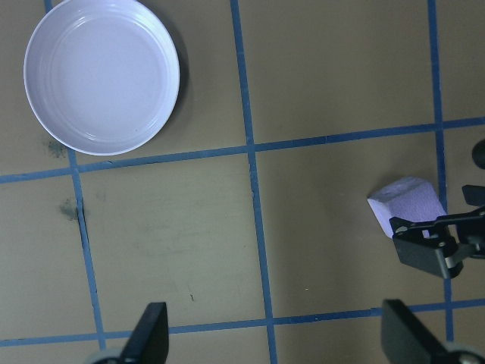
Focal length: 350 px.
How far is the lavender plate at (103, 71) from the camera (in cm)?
44.2
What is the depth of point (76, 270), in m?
0.485
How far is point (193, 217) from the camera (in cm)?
46.9
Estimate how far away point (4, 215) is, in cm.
48.3
